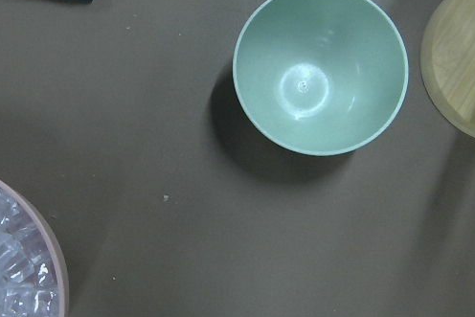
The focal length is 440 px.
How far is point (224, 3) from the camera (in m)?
0.400
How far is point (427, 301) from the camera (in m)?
0.379
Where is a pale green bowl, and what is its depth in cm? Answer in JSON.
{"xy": [321, 70], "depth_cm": 38.6}
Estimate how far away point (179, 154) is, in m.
0.390
